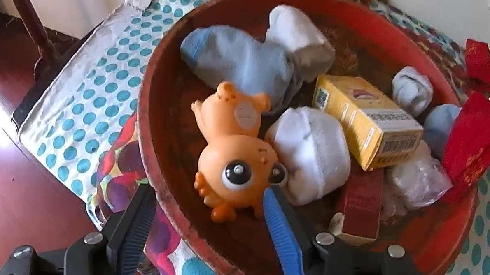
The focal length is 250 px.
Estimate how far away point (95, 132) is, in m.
0.370
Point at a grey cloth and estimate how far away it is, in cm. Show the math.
Pixel: (218, 53)
Edge pixels: (184, 39), (298, 89)
Span in the image = sqrt((298 - 184)^2 + (89 - 39)^2) = 124 px
Actual span ≈ 10.3 cm
Depth = focal length * actual span / span in the image = 250 * 10.3 / 124 = 20.8 cm
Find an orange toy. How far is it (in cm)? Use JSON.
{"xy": [239, 165], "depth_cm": 13.2}
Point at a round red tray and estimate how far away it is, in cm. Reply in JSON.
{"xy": [372, 48], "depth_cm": 26.0}
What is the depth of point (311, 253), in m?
0.069
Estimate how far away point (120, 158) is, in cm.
18.7
